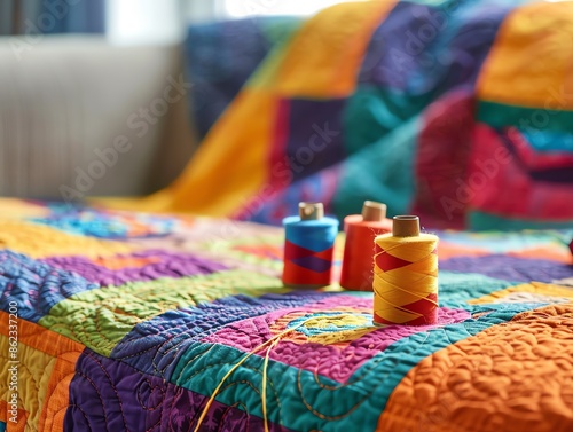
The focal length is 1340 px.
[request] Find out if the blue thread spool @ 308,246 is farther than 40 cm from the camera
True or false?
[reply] true
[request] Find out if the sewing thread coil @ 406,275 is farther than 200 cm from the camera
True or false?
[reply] false
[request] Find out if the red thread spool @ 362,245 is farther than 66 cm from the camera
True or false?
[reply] true
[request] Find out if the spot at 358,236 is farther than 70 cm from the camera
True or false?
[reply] true
